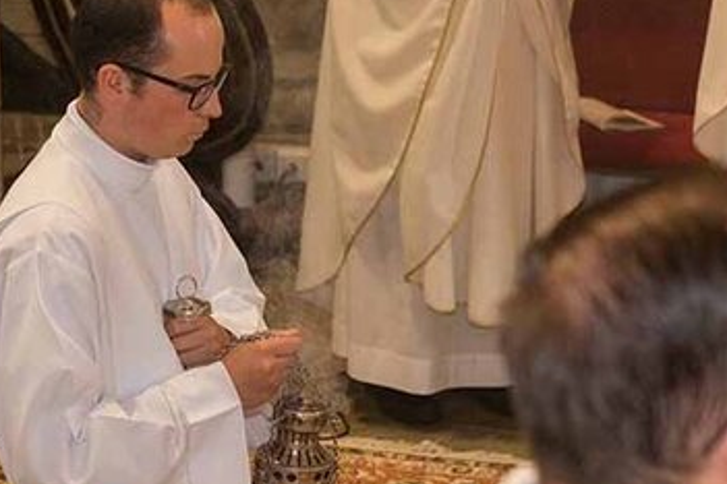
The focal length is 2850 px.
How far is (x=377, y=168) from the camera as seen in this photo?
6925mm

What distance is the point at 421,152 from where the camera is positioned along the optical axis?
685cm

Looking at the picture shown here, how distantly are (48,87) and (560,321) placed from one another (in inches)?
238

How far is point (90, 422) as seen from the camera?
4.03 metres

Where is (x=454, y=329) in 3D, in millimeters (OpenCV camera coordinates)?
(222, 215, 7001)

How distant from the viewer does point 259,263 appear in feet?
26.1

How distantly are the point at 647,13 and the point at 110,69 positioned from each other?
3649 millimetres

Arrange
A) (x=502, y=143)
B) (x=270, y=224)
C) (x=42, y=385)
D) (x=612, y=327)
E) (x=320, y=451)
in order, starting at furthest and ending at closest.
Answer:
(x=270, y=224) > (x=502, y=143) > (x=320, y=451) > (x=42, y=385) > (x=612, y=327)

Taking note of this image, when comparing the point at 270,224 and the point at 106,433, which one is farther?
the point at 270,224

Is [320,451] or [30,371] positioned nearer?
[30,371]

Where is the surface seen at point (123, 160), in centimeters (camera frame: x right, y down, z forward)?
(-36, -12, 423)

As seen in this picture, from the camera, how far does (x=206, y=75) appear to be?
4.21m

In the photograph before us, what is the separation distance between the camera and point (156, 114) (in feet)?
13.8

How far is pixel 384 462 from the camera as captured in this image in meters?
6.64

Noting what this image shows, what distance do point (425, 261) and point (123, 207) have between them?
2693 millimetres

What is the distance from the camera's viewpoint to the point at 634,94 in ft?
25.1

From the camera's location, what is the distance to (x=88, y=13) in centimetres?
424

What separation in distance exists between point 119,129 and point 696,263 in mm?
2151

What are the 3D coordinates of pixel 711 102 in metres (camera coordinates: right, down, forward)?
(0.82, -0.33, 6.81)

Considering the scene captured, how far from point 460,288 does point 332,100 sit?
559 mm

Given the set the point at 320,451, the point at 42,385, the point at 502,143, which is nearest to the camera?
the point at 42,385

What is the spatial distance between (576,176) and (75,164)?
9.90 ft

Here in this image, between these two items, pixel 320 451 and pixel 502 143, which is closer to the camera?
pixel 320 451
